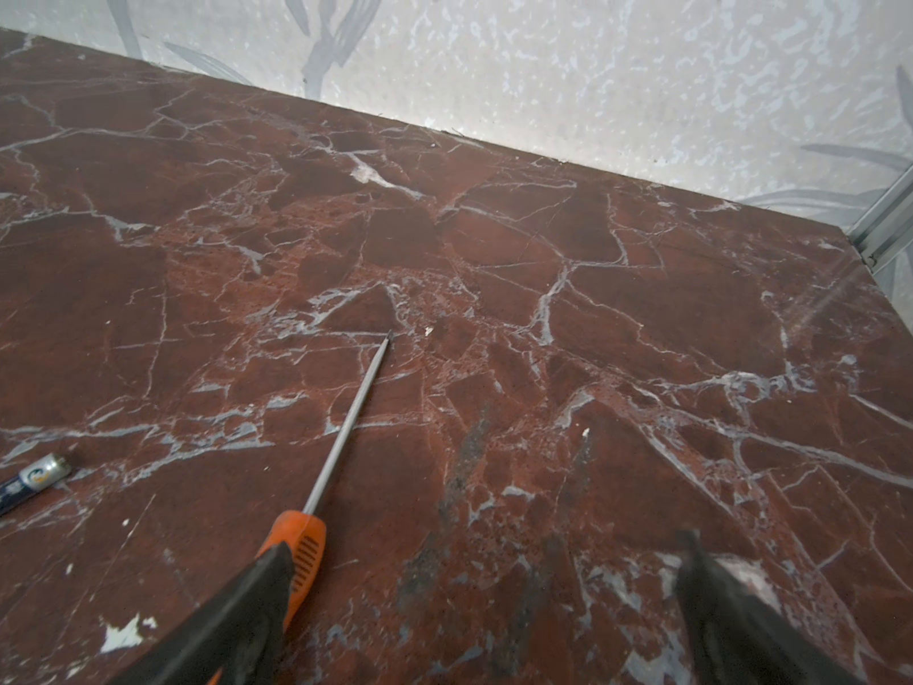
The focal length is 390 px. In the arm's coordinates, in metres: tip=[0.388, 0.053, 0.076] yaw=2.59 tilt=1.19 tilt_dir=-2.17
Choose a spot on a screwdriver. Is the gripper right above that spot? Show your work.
Screwdriver: pixel (296, 529)
Spot straight below the gripper: (452, 616)
Offset right in the image ≈ -0.059 m
Offset up in the image ≈ 0.021 m
Image right, in the arm's axes = (cos(yaw), sin(yaw)) = (cos(2.59), sin(2.59)) = (-0.852, 0.524)
Image up, in the arm's axes = (-sin(yaw), cos(yaw)) = (-0.524, -0.852)
Move = offset right · image right + offset up · image up = -0.059 · (-0.852, 0.524) + 0.021 · (-0.524, -0.852) = (0.039, -0.049) m
New position = tip + move = (0.388, 0.053) + (0.039, -0.049) = (0.427, 0.004) m
Distance to move = √(0.039² + (-0.049)²) = 0.063 m
Lined up (within 0.02 m)? 0.063 ≥ 0.02, so no
